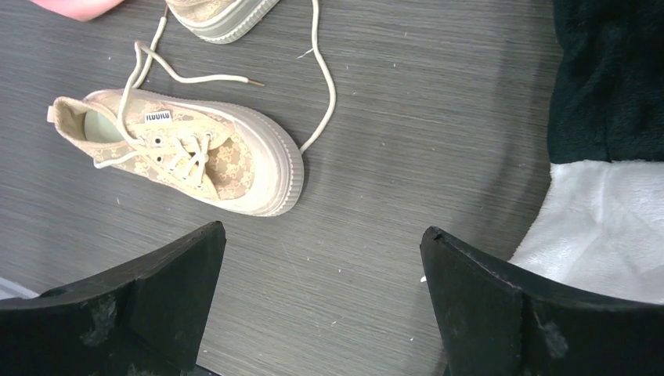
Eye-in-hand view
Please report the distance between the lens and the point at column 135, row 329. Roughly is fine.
Roughly 8 cm.
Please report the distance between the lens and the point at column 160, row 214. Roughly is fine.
Roughly 39 cm.
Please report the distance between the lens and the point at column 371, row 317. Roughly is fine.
Roughly 34 cm.
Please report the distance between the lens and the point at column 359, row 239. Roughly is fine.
Roughly 33 cm.
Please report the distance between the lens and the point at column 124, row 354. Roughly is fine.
Roughly 8 cm.
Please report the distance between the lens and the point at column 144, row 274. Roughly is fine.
Roughly 9 cm.
